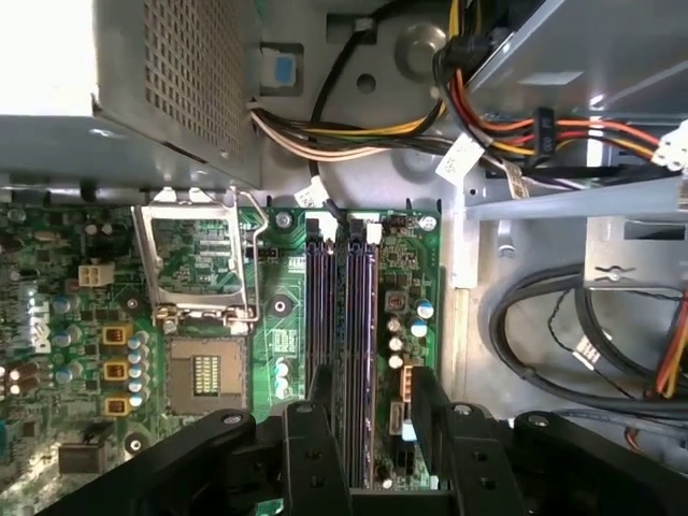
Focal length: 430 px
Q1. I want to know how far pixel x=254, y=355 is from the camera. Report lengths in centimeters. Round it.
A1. 22 centimeters.

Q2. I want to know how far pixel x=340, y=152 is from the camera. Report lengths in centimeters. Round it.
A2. 21 centimeters.

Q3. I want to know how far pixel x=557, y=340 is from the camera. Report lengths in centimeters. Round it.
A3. 22 centimeters.

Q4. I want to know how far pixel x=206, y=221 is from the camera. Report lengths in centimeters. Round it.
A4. 21 centimeters.

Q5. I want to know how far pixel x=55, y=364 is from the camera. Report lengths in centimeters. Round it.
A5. 21 centimeters.

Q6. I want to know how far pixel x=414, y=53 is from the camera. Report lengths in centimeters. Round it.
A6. 22 centimeters.

